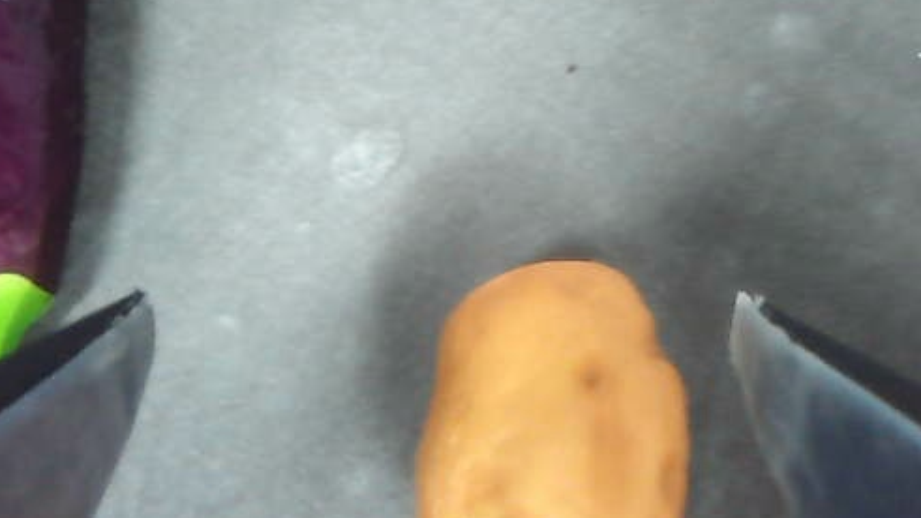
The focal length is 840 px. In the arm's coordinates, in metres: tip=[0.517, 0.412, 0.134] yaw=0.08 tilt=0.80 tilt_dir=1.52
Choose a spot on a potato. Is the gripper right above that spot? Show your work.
Potato: at (552, 426)
Where the gripper would land: (400, 406)
Error right in the image ≈ 0.029 m
Error up in the image ≈ -0.010 m
Image right, in the arm's axes = (cos(yaw), sin(yaw)) = (cos(0.08), sin(0.08)) = (0.997, 0.080)
Image up, in the arm's axes = (-sin(yaw), cos(yaw)) = (-0.080, 0.997)
Move = error right × image right + error up × image up = 0.029 × (0.997, 0.080) + (-0.010) × (-0.080, 0.997) = (0.030, -0.008) m
Target = tip + move = (0.517, 0.412) + (0.030, -0.008) = (0.547, 0.404) m
Length of the move = √(0.030² + (-0.008)²) = 0.031 m
Lined up (within 0.02 m)? 0.031 ≥ 0.02, so no
